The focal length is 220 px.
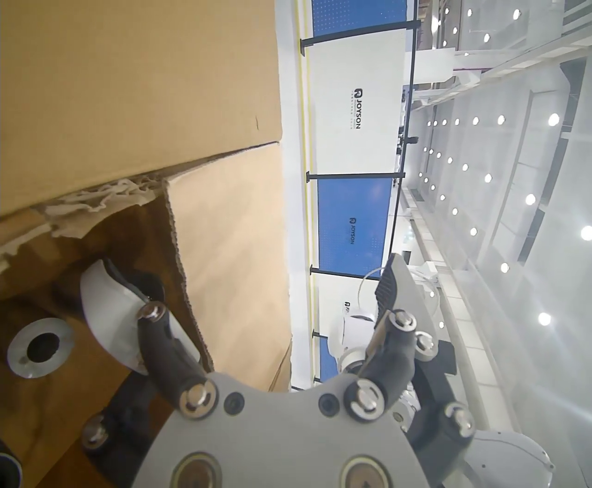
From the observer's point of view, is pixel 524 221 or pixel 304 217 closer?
pixel 304 217

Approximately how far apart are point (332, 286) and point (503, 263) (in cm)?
387.0

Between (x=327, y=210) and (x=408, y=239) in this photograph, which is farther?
(x=408, y=239)

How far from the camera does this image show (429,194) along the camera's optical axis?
6249 millimetres

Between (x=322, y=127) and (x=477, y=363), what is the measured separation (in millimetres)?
5413

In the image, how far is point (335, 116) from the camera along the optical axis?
2.411 metres

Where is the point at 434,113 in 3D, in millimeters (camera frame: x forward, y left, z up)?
(5502, -3922, 3481)

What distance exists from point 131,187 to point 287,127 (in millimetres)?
2440

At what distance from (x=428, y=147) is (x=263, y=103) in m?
7.473

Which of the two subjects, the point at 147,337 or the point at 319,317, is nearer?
the point at 147,337

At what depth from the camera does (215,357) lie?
0.128m

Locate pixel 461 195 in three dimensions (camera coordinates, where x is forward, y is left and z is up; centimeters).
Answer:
(555.8, -464.7, 137.1)

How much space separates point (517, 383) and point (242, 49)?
6228mm

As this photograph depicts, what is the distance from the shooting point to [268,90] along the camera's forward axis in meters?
0.131

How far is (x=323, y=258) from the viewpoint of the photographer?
134.11 inches

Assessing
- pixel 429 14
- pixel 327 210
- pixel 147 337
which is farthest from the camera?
pixel 429 14

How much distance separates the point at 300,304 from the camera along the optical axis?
134.19 inches

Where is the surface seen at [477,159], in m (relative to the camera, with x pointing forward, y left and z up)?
(4.932, -4.576, 2.084)

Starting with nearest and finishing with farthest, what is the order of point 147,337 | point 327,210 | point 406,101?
point 147,337
point 406,101
point 327,210

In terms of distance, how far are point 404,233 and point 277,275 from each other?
6.584 metres

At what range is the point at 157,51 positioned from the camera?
0.200ft

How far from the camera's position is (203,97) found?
0.082 metres

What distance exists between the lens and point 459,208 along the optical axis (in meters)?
5.673
